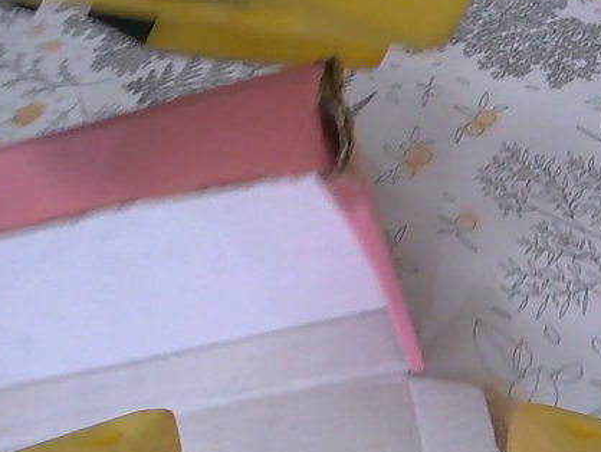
quick q: the white panel at 163,265 under 12cm from the cam? Write 1 for yes and 0 for no. Answer: 0
distance from camera to the spot at 210,321? Answer: roughly 21cm
What's the depth to the spot at 98,115? Answer: roughly 34cm
